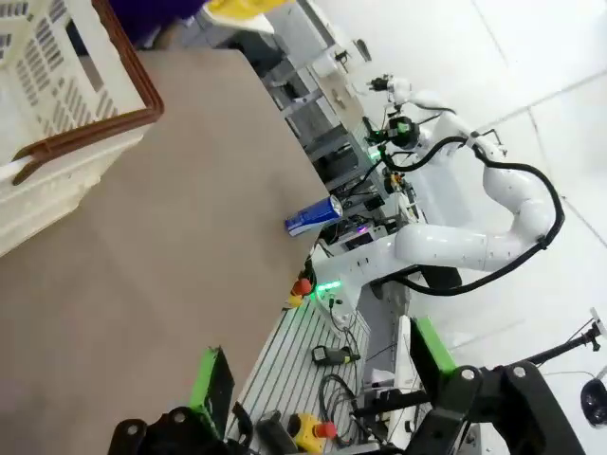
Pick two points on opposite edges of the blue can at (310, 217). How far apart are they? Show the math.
Real size ~ 13.2 cm
Endpoints: (287, 228), (339, 204)
Apparent size = sqrt((339 - 287)**2 + (228 - 204)**2) = 57 px
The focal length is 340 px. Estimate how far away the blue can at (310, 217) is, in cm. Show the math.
Depth = focal length * real size / apparent size = 340 * 13.2 / 57 = 78.7 cm
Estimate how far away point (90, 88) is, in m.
0.27
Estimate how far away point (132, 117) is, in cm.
23.2
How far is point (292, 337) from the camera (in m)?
0.84
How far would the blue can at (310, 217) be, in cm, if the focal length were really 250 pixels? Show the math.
Depth = focal length * real size / apparent size = 250 * 13.2 / 57 = 57.9 cm
